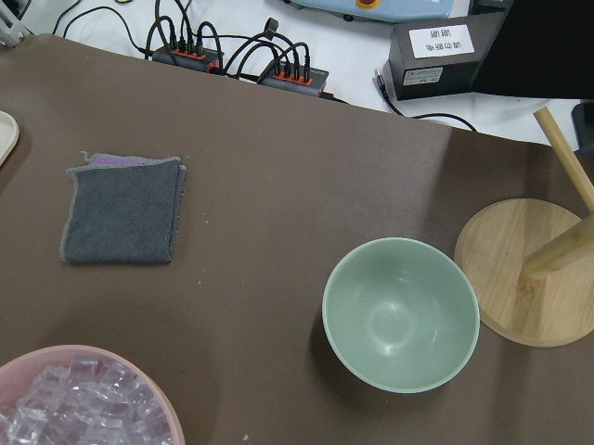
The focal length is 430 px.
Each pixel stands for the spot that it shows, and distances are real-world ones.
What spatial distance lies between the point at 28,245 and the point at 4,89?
0.764 feet

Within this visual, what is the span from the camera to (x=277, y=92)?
0.532 m

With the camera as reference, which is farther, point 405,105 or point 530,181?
point 405,105

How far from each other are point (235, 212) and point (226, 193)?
2.7 centimetres

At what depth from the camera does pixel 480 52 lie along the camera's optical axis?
1.885ft

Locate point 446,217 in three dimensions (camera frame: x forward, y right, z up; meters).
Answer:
(0.459, 0.159, 0.004)

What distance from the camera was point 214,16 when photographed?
72.3 centimetres

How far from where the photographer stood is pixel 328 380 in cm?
40.9

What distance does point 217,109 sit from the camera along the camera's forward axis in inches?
20.81

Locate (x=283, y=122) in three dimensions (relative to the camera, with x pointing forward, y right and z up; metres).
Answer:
(0.516, -0.018, 0.118)

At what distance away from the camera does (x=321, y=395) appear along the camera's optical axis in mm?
405

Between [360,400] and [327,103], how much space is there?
33.4cm

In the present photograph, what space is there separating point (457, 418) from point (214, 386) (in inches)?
8.94

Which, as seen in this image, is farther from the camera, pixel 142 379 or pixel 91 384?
pixel 91 384

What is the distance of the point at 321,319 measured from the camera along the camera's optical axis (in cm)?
43.0

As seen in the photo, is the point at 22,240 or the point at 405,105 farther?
the point at 405,105

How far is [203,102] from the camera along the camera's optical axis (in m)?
0.534

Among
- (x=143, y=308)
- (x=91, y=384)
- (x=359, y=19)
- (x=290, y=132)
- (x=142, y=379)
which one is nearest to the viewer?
(x=142, y=379)

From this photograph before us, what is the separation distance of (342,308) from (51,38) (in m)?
0.537

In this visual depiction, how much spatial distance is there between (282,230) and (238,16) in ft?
1.449

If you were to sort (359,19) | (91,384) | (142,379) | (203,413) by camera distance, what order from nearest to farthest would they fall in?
(142,379) < (91,384) < (203,413) < (359,19)

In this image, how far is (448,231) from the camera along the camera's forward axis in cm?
45.4

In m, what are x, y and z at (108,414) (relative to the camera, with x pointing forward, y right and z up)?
(0.347, -0.154, -0.157)
